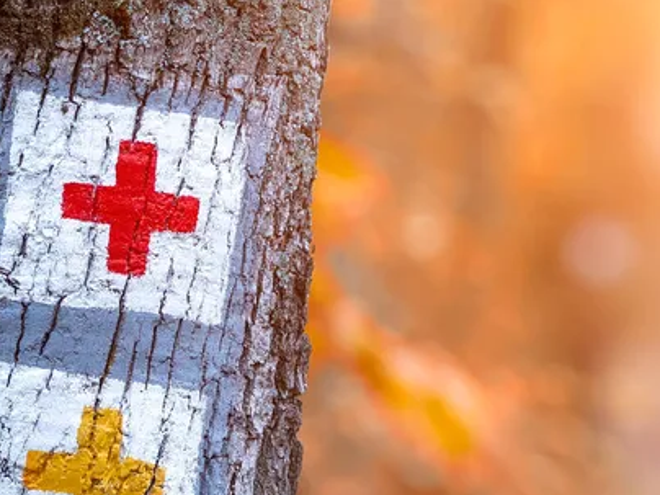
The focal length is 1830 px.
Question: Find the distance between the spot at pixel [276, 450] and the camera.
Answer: It's roughly 832 millimeters from the lens.

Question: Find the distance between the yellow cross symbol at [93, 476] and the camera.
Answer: It's roughly 787 millimeters from the lens.

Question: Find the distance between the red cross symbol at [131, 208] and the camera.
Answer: It's roughly 792 millimeters from the lens.

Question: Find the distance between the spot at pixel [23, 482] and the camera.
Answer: It's roughly 785 millimeters from the lens.

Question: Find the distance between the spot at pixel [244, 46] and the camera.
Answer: It's roughly 812 millimeters from the lens.

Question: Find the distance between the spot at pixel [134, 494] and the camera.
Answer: It's roughly 792 millimeters from the lens.

